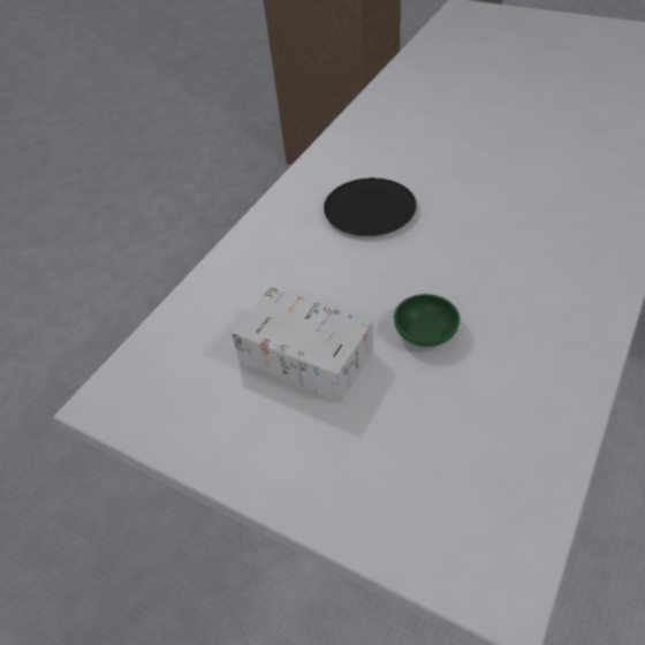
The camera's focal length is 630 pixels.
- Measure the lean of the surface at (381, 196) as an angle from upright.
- About 90 deg
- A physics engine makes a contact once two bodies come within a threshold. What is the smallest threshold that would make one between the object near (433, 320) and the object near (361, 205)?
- About 6 inches
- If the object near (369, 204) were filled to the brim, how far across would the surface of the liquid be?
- About 6 inches
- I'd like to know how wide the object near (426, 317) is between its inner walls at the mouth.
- About 3 inches
